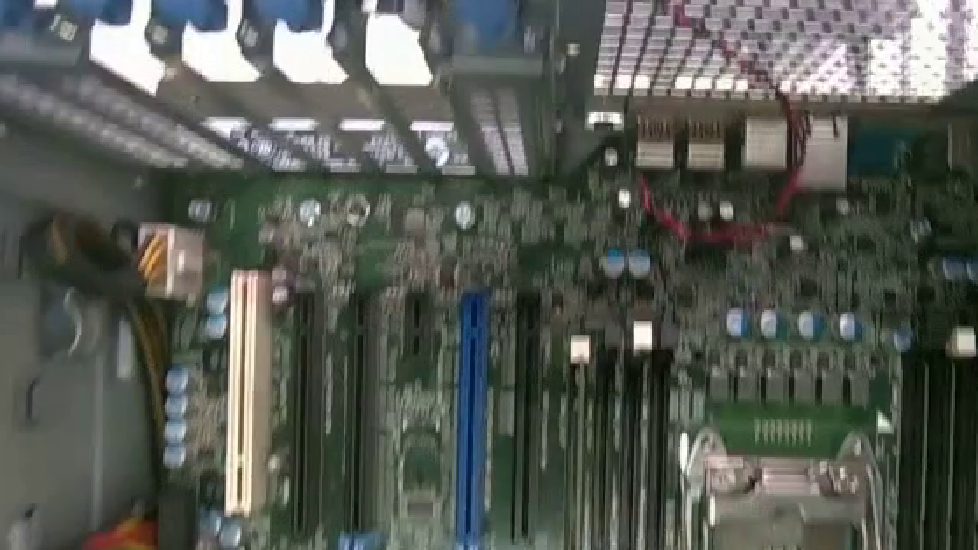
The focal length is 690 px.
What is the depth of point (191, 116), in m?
0.194
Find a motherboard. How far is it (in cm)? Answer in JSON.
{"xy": [449, 391], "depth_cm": 25.9}
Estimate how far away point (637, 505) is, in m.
0.256
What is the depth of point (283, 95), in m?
0.176
